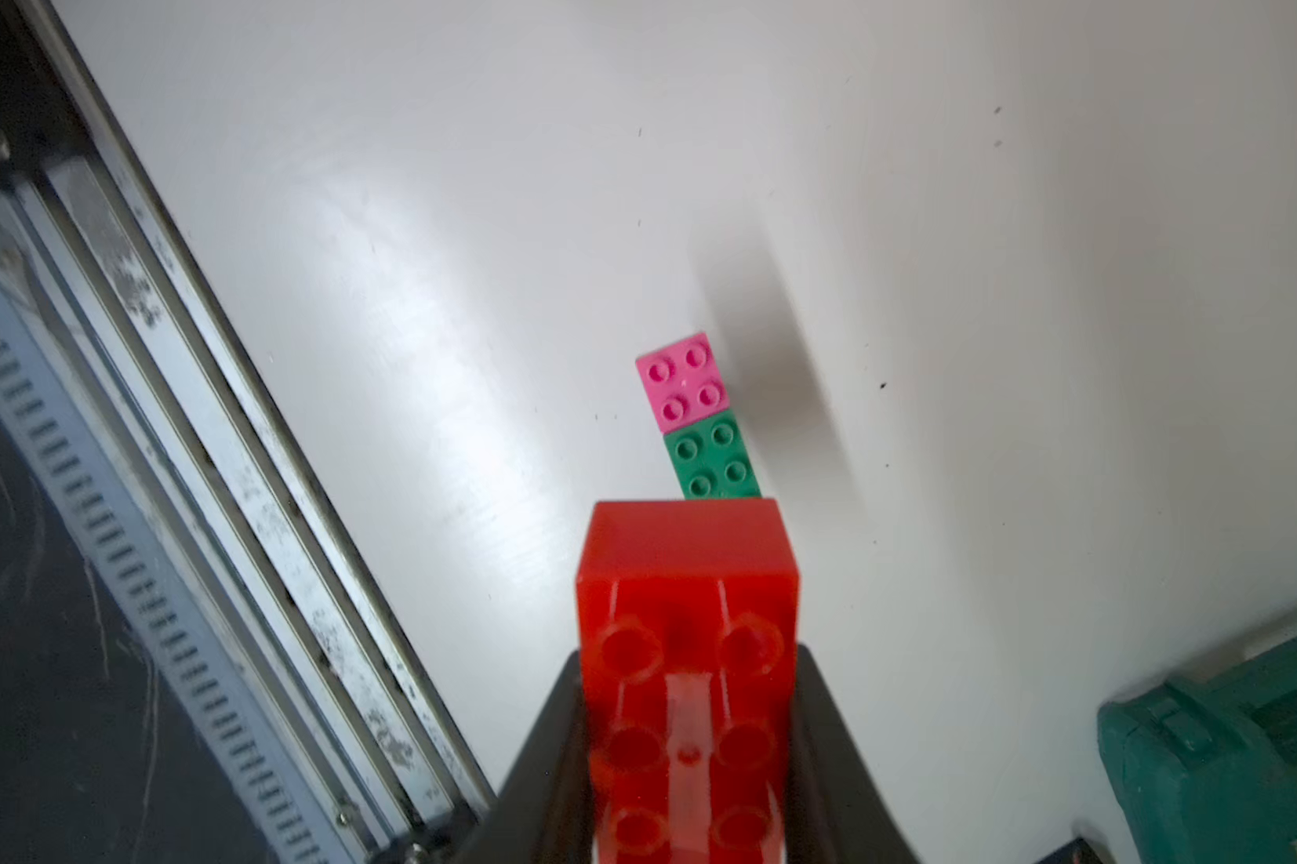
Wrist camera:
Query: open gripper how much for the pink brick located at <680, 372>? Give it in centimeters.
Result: Measured across, the pink brick located at <680, 372> comes to 3.2 cm.
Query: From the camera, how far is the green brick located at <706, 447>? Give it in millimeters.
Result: From where the picture was taken, the green brick located at <706, 447> is about 231 mm away.
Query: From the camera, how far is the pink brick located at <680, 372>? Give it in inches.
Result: Looking through the camera, the pink brick located at <680, 372> is about 8.9 in away.
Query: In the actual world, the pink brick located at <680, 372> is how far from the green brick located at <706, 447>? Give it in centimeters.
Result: Straight-line distance, the pink brick located at <680, 372> to the green brick located at <706, 447>: 3.3 cm.
